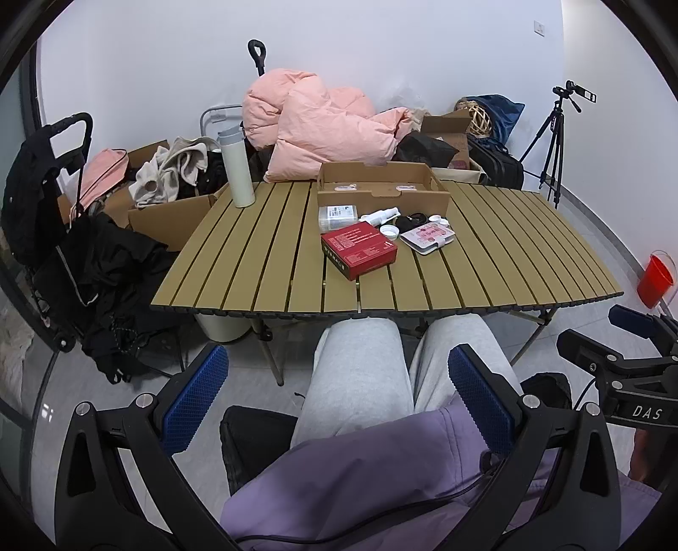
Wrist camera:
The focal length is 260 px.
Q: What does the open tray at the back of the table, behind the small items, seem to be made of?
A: Brown cardboard
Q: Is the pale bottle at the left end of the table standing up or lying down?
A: It is standing upright.
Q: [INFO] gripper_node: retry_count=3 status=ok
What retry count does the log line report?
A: 3 retries
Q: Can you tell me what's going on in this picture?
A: Someone in pale trousers and a purple top sits at a slatted folding table holding boxes and small items, with black gripper arms in front and piled belongings along the wall behind.
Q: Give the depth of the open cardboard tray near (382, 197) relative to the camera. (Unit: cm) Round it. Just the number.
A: 56
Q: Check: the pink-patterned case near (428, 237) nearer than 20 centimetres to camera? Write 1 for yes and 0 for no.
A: 0
